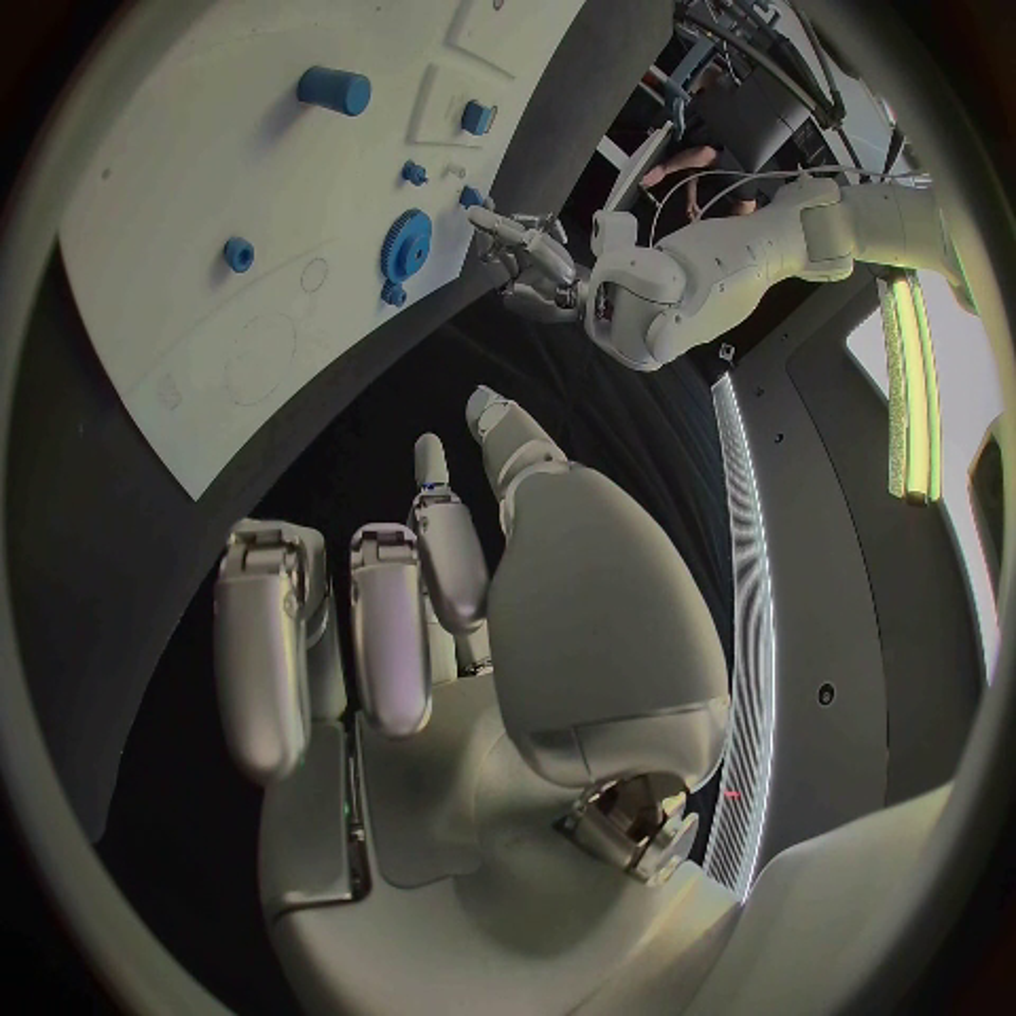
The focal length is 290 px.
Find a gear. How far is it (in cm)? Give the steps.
Pixel: (405, 242)
Edges: (390, 280), (424, 211)
Size in the image = sqrt((424 - 390)^2 + (280 - 211)^2) = 77 px
Actual size: about 6.0 cm
Distance = focal length * actual size / size in the image = 290 * 6.0 / 77 = 22.6 cm
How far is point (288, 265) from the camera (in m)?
0.131
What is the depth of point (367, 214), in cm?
16.1
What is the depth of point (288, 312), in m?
0.155
